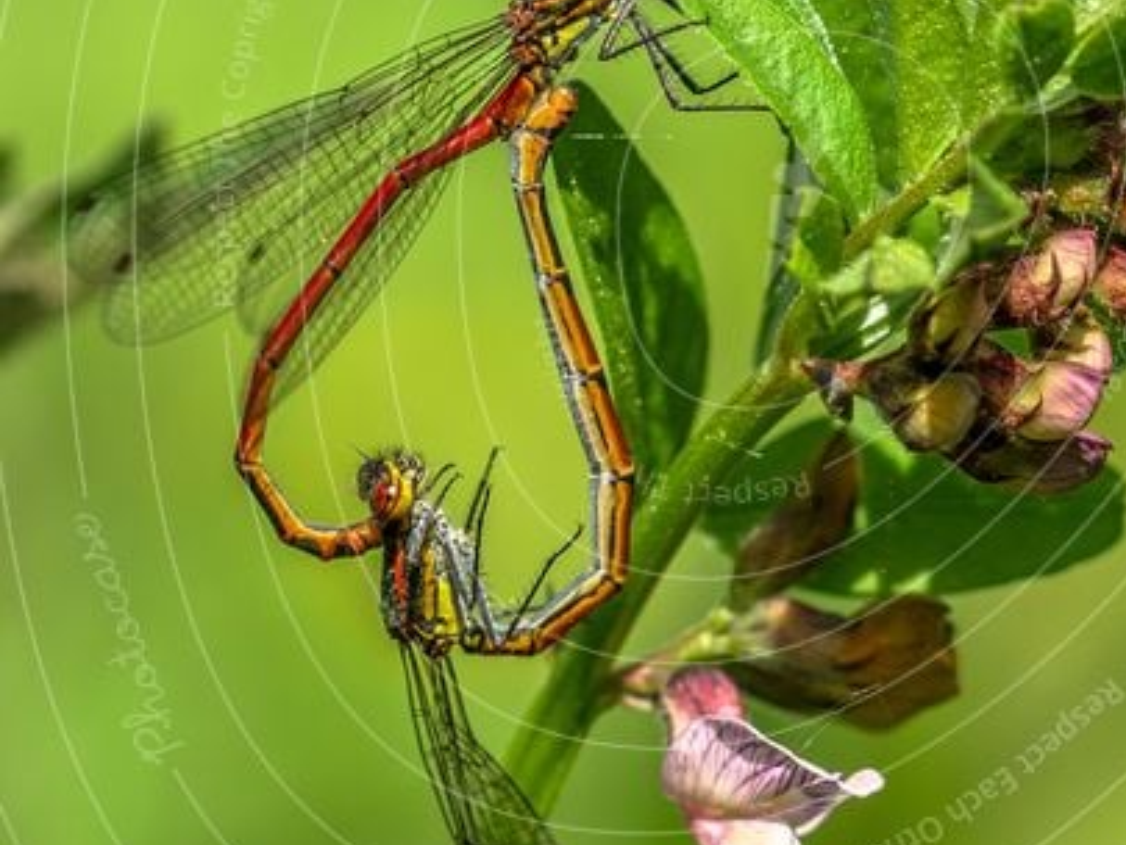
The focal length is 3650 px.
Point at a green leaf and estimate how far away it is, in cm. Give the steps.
Pixel: (929, 523)
Edges: (713, 501), (1113, 540)
Apparent size = sqrt((1113 - 713)^2 + (540 - 501)^2) = 402 px
Actual size ≈ 1.5 cm
Depth = focal length * actual size / apparent size = 3650 * 1.5 / 402 = 13.6 cm
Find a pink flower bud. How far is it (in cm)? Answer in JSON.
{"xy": [746, 796], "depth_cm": 13.4}
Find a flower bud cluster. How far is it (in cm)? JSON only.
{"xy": [1057, 343], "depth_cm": 12.4}
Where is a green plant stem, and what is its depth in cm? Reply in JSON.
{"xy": [537, 776], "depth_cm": 13.7}
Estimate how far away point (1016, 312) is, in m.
0.123
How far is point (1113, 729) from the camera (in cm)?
21.4
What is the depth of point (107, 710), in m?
0.212
